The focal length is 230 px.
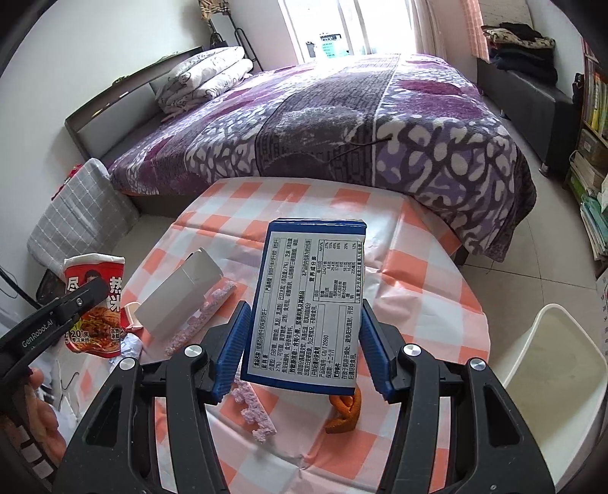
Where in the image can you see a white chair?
[558,380]

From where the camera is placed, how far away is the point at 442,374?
0.07 meters

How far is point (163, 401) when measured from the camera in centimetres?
22.7

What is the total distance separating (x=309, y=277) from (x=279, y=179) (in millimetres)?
383

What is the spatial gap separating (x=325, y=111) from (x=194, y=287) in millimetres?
420

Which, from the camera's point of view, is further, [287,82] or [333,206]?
[287,82]

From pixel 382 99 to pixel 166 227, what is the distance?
41.01 inches

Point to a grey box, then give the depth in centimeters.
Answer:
[178, 300], 28.5 centimeters

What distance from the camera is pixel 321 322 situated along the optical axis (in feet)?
0.35

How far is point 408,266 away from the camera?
27.5 centimetres

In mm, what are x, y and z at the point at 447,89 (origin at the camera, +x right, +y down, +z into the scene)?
(371, -410, 417)

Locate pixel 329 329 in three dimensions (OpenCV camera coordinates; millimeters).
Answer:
(12, 38, 106)

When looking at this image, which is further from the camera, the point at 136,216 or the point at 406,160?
the point at 136,216

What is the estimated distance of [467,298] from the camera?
0.24 meters

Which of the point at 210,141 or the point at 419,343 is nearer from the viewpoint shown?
the point at 419,343

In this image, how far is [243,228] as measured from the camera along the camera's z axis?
0.38 m

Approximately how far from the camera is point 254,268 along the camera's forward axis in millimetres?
331

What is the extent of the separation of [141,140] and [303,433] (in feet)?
6.14

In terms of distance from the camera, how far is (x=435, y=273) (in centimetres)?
26.8
